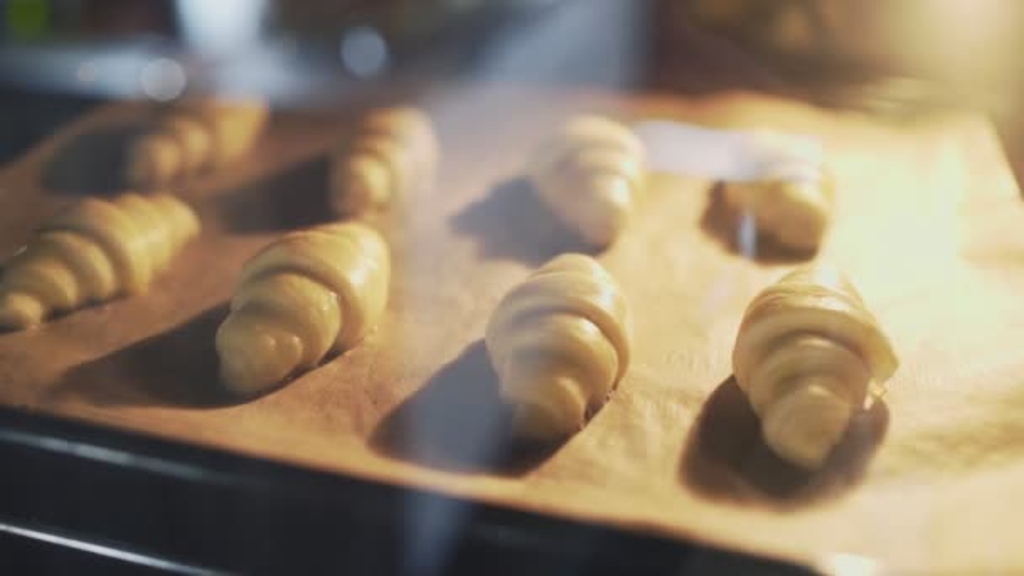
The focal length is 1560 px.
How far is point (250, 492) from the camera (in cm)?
54.4
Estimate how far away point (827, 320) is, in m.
0.592
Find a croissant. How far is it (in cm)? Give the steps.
Position in the image: (810, 361)
Edges: (800, 465), (819, 268)
Size in the image = sqrt((819 - 800)^2 + (465 - 268)^2) = 198 px
Physical size ≈ 7.5 cm
Depth = focal length * physical size / size in the image = 1560 * 7.5 / 198 = 59.1 cm
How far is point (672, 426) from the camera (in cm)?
59.9
